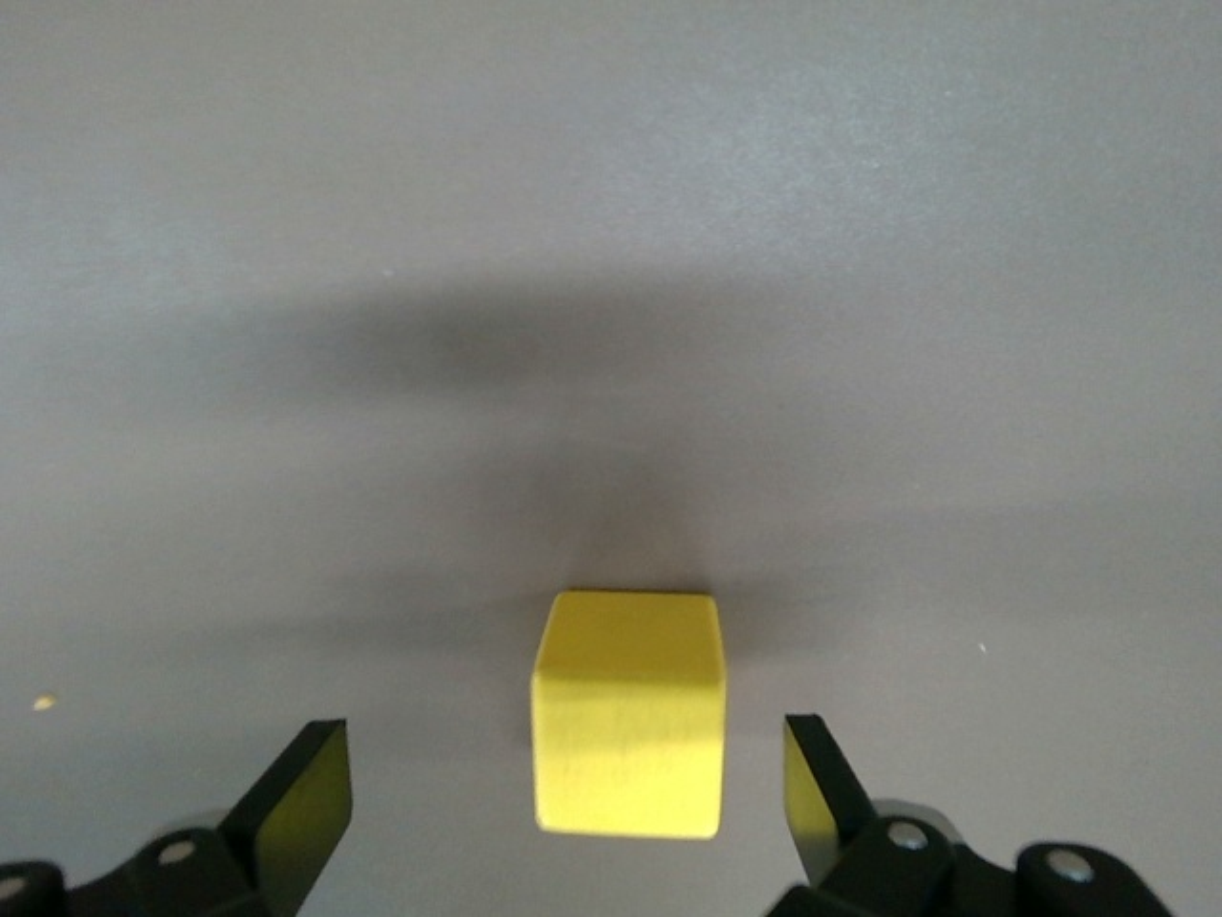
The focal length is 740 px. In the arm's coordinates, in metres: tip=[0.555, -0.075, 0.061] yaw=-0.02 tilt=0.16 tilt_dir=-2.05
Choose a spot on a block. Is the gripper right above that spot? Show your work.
Block: at (631, 713)
Going straight down, the gripper lands at: (582, 652)
Error right in the image ≈ 0.013 m
Error up in the image ≈ -0.011 m
Image right, in the arm's axes = (cos(yaw), sin(yaw)) = (cos(-0.02), sin(-0.02)) = (1.000, -0.020)
Image up, in the arm's axes = (-sin(yaw), cos(yaw)) = (0.020, 1.000)
Move = error right × image right + error up × image up = 0.013 × (1.000, -0.020) + (-0.011) × (0.020, 1.000) = (0.013, -0.011) m
New position = tip + move = (0.555, -0.075) + (0.013, -0.011) = (0.568, -0.086) m
Distance to move = √(0.013² + (-0.011)²) = 0.017 m
Lined up (within 0.02 m)? 0.017 < 0.02, so yes
